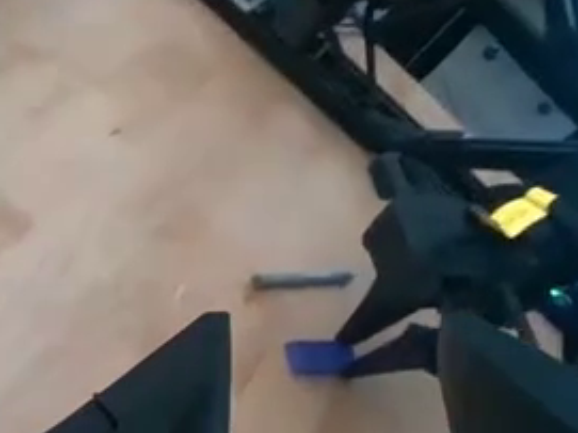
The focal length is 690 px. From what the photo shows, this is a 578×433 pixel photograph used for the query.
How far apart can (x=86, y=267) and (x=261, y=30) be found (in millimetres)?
291

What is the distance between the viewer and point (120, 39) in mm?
481

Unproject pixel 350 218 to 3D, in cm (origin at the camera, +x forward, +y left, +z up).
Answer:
(52.1, -4.6, -0.2)

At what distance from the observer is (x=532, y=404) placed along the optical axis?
0.075m

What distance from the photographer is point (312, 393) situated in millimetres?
400

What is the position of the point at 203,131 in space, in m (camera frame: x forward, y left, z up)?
(0.477, 0.059, 0.059)

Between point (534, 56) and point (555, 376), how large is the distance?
0.918m

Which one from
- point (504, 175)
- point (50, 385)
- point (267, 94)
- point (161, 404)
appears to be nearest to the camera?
point (161, 404)

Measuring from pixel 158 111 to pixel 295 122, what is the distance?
0.129 m

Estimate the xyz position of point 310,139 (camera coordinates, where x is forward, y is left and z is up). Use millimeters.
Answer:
(549, -17, 61)

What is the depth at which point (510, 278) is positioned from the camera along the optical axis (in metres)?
0.340

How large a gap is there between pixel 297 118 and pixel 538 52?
497 millimetres

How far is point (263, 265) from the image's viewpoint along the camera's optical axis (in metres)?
0.437

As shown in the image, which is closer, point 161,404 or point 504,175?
point 161,404

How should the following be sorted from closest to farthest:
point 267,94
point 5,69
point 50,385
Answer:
point 50,385
point 5,69
point 267,94

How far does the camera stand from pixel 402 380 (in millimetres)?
452

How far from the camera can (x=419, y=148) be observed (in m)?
0.584

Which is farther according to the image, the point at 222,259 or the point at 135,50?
the point at 135,50

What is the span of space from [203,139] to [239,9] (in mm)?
152

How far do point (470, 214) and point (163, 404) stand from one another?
0.302m

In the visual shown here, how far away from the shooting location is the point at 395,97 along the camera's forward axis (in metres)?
0.677

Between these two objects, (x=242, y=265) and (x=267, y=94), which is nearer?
(x=242, y=265)

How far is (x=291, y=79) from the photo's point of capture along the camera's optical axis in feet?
1.909
